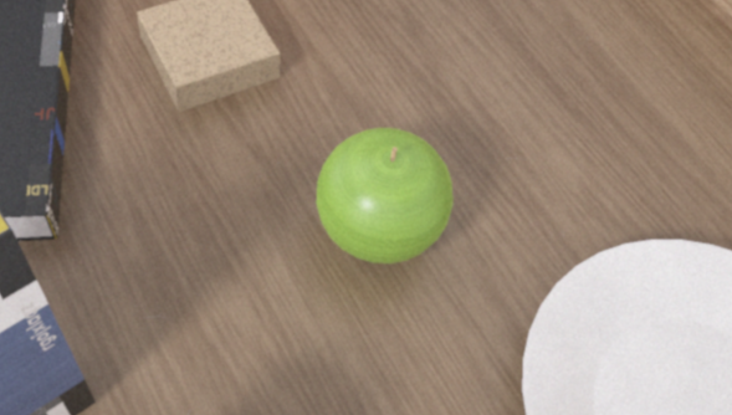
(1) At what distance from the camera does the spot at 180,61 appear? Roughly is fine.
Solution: 54 centimetres
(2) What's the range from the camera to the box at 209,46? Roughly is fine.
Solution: 55 centimetres
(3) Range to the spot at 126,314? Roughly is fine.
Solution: 47 centimetres
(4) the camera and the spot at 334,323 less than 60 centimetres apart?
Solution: yes
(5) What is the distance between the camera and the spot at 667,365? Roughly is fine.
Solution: 49 centimetres
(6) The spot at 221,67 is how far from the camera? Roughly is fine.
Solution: 54 centimetres
